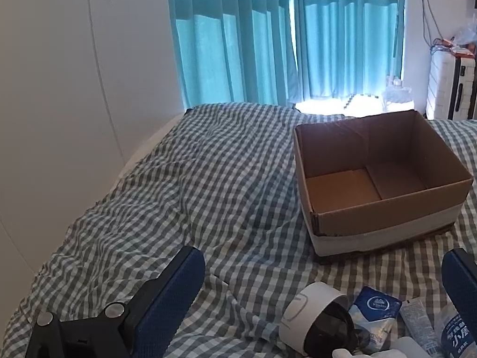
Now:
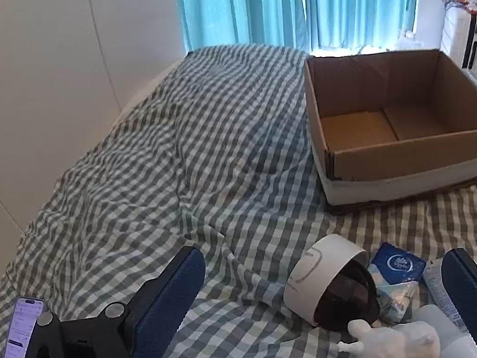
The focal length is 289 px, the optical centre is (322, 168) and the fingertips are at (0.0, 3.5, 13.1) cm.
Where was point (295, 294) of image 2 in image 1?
[287, 330]
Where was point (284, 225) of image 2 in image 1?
[278, 275]
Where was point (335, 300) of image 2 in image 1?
[322, 335]
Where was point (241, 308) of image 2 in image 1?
[244, 343]
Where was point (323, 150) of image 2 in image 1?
[309, 211]
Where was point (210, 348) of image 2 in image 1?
out of view
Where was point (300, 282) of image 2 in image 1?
[291, 320]
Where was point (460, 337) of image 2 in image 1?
out of view
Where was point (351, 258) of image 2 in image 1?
[331, 301]
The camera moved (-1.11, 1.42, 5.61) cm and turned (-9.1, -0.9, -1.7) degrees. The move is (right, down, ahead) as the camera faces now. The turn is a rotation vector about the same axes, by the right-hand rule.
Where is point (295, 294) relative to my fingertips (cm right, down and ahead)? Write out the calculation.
Match in image 1: (287, 330)
Lens distortion: too large to triangulate
Depth by eye ≈ 20.1 cm
Right of the camera ≈ -2.0 cm
Down from the camera ≈ 9.5 cm
From the fingertips = (right, down, depth) - fingertips = (-2.0, 9.5, 20.1) - (0.0, 3.5, 13.1) = (-2.0, 6.0, 7.0) cm
Would closing now pinch that exact spot? no
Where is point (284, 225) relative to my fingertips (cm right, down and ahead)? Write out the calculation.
Match in image 1: (278, 275)
Lens distortion: small
Corrected for the turn = (278, 275) rotated by (9.1, 0.9, 1.7) degrees = (282, 224)
Parallax in x = 282 - 284 = -2 px, too small to triangulate
Depth by eye ≈ 30.1 cm
Right of the camera ≈ -4.1 cm
Down from the camera ≈ 6.1 cm
From the fingertips = (right, down, depth) - fingertips = (-4.1, 6.1, 30.1) - (0.0, 3.5, 13.1) = (-4.1, 2.6, 17.0) cm
Would closing now pinch that exact spot? no
